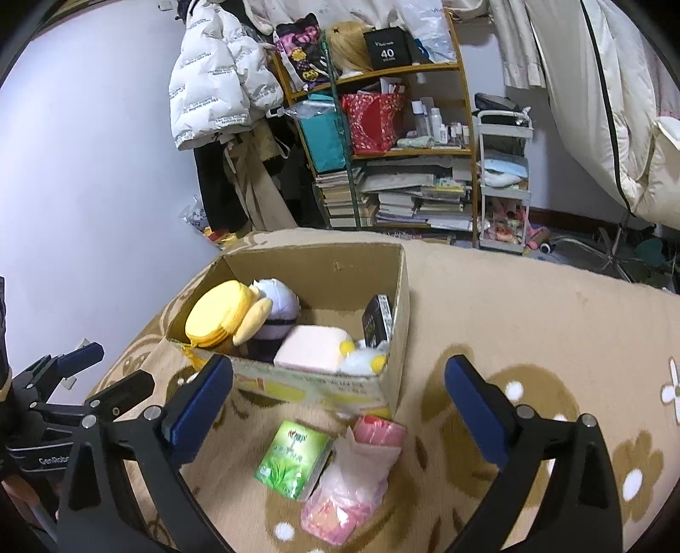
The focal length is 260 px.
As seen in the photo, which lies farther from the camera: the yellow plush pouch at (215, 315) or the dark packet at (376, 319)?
The dark packet

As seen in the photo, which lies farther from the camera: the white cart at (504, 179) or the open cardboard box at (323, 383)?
The white cart

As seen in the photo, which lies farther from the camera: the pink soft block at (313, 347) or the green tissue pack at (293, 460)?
The pink soft block

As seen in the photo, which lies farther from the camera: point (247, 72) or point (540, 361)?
Point (247, 72)

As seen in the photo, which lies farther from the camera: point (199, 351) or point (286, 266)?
Point (286, 266)

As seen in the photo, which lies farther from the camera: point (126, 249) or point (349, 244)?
Point (126, 249)

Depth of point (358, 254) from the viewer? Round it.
About 28 cm

